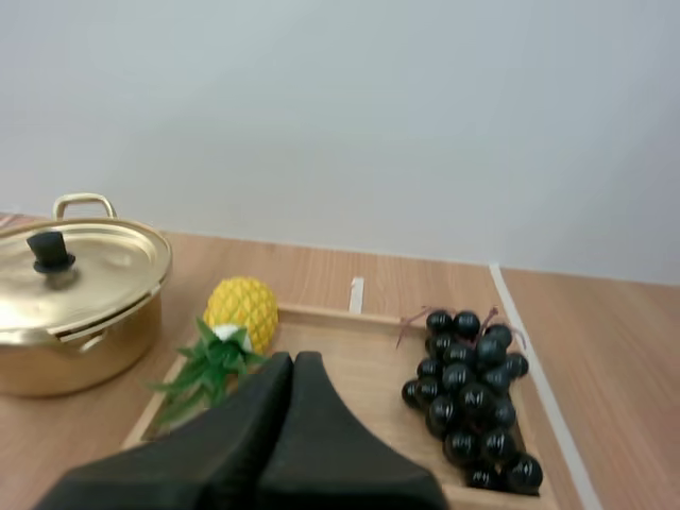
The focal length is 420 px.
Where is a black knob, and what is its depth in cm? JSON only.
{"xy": [53, 259], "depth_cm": 30.9}
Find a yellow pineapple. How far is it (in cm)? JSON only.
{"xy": [241, 302], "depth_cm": 31.4}
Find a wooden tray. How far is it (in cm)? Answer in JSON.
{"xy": [369, 371], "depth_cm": 33.9}
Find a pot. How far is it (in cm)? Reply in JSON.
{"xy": [83, 278], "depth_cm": 31.0}
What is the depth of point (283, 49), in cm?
40.3
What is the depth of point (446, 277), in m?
0.482
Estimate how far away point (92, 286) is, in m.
0.305
